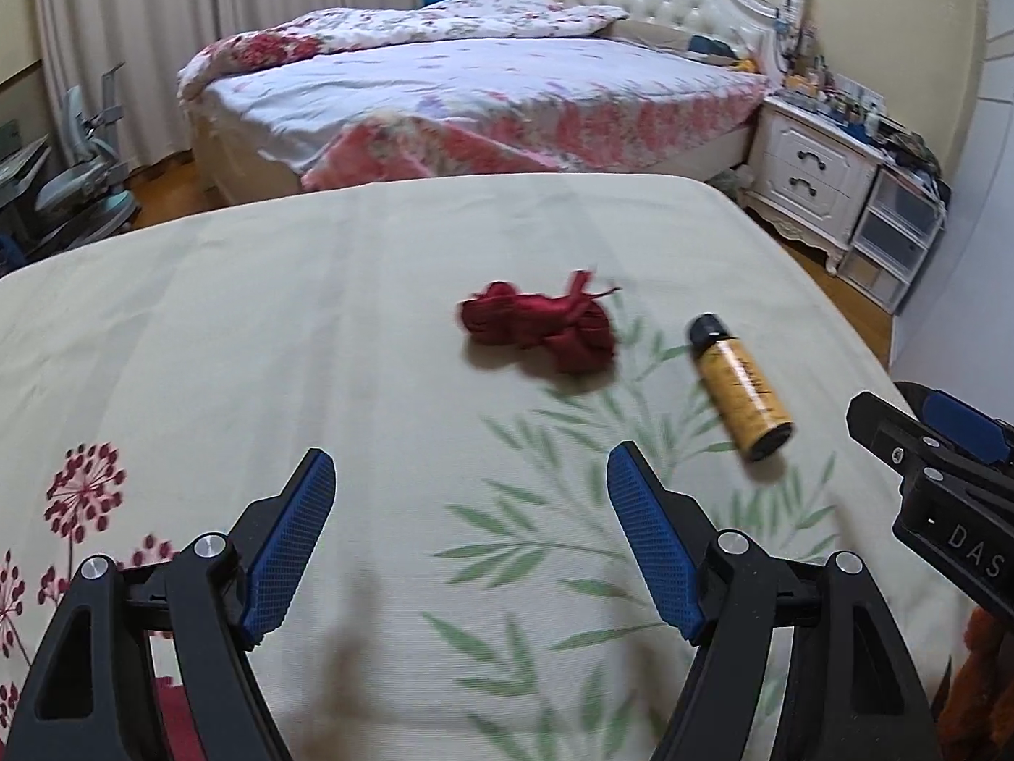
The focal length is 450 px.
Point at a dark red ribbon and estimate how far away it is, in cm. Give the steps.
Pixel: (570, 326)
Edge pixels: (462, 322), (610, 322)
Span in the image = 610 − 462 = 148 px
True span ≈ 6.3 cm
Distance = focal length × true span / span in the image = 450 × 6.3 / 148 = 19.2 cm
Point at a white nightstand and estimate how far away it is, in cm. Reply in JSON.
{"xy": [811, 173], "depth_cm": 122.4}
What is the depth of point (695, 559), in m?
0.07
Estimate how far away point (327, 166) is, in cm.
42.2
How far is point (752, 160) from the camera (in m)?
1.40
